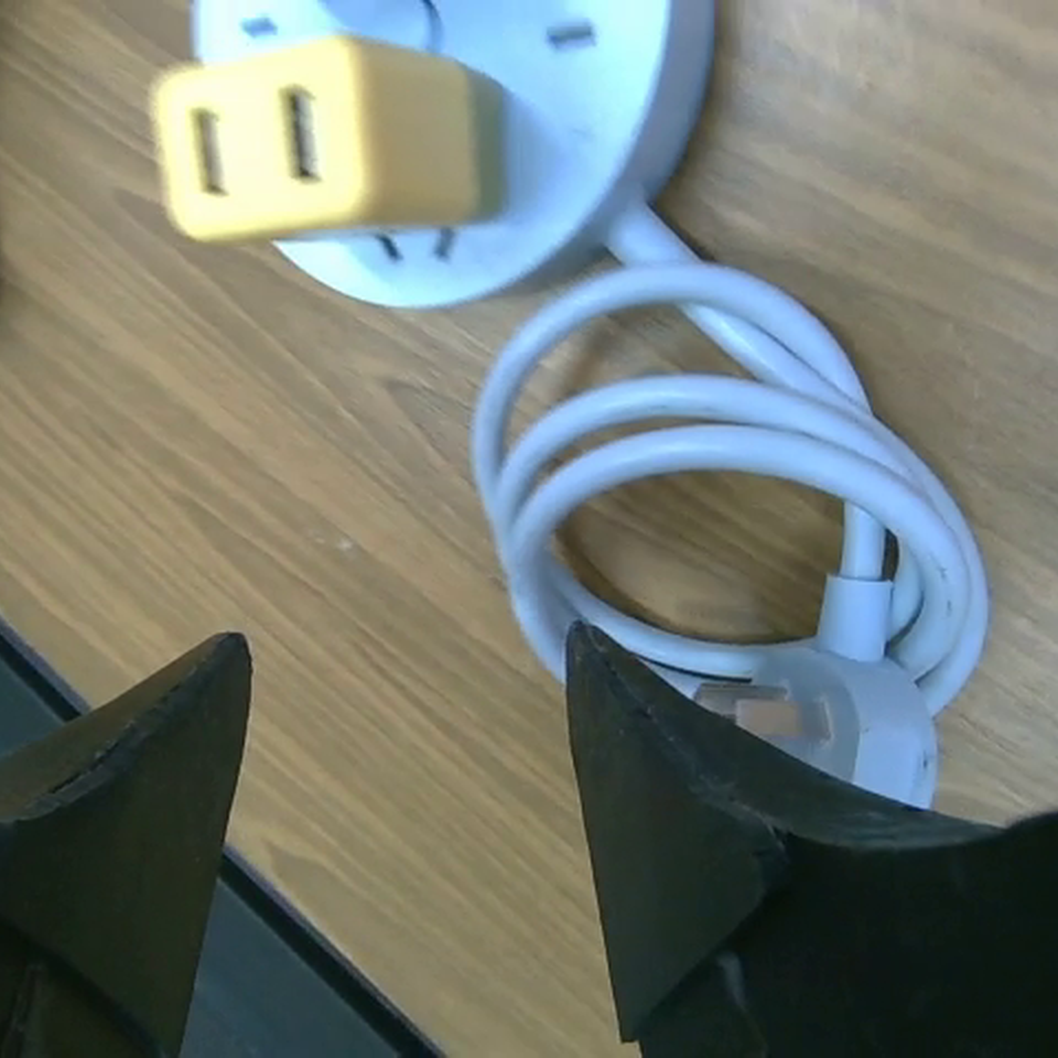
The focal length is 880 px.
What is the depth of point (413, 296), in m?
0.171
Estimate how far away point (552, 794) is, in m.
0.230
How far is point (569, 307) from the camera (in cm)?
15.5
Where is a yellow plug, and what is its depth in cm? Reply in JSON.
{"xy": [327, 133], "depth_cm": 12.2}
